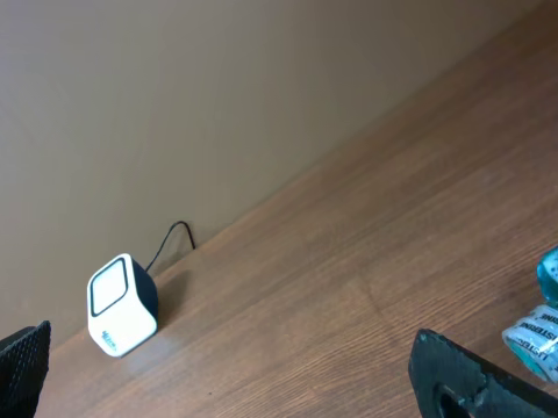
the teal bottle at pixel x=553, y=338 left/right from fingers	Right 16 cm.
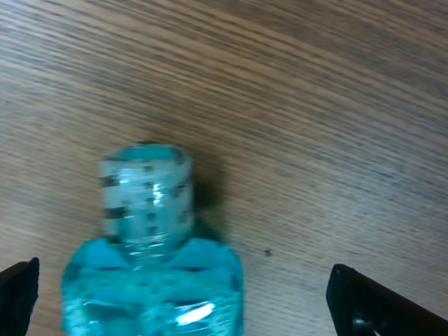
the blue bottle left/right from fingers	Left 1 cm.
